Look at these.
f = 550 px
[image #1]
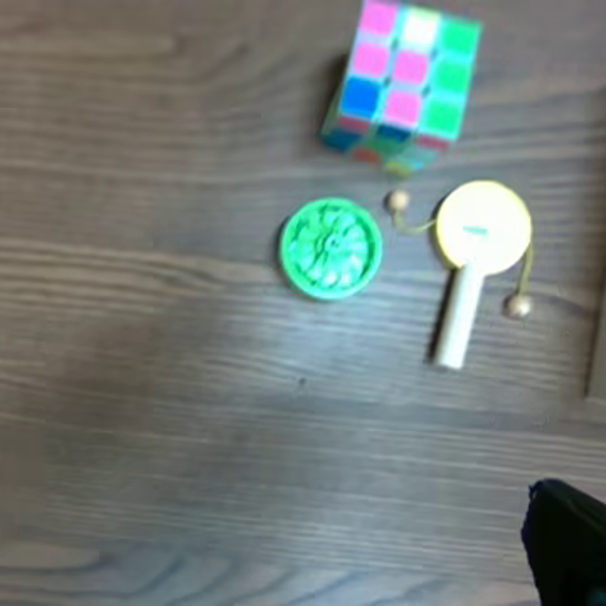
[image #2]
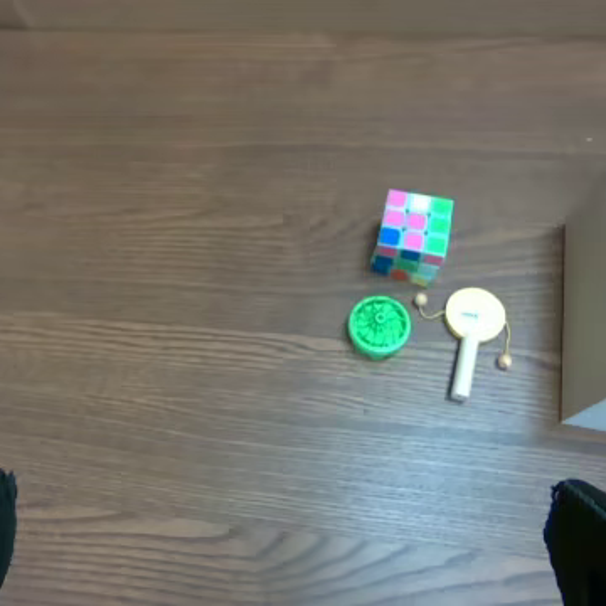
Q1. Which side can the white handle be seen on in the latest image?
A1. right

